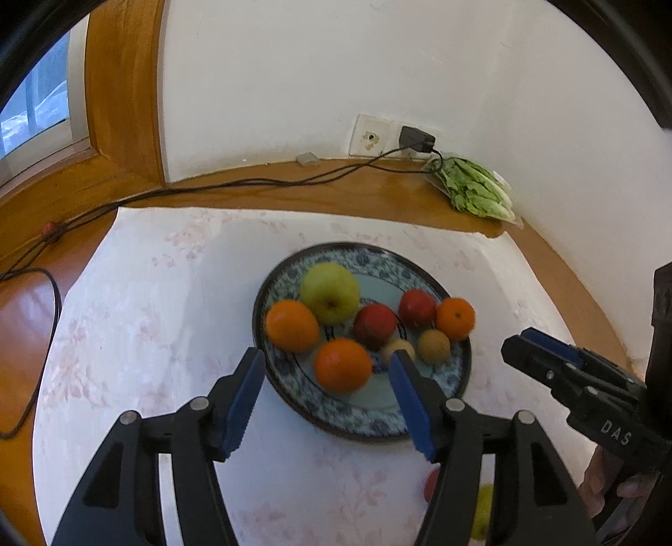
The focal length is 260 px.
Question: For this image, determine the depth of pixel x=485, y=260. (in cm) Digits only.
Answer: 31.3

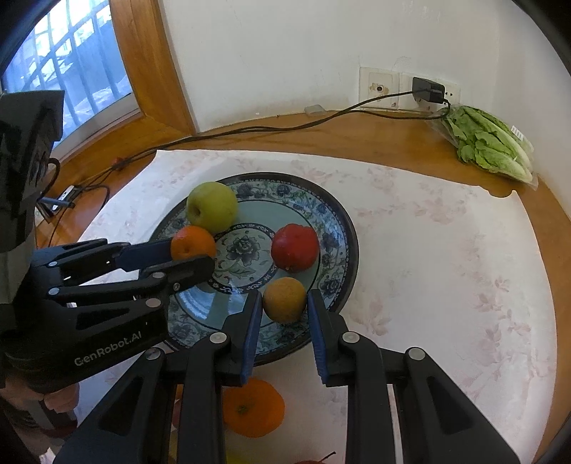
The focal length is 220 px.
Question: For this image, determine the depth of pixel x=127, y=251. (in cm) Digits only.
Answer: 12.5

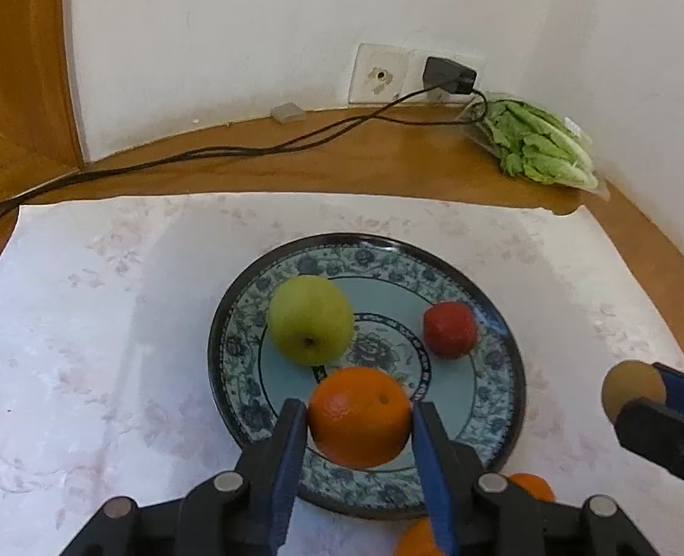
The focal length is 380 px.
Question: For this image, determine the depth of pixel x=340, y=518. (in cm) Digits only.
Answer: 14.5

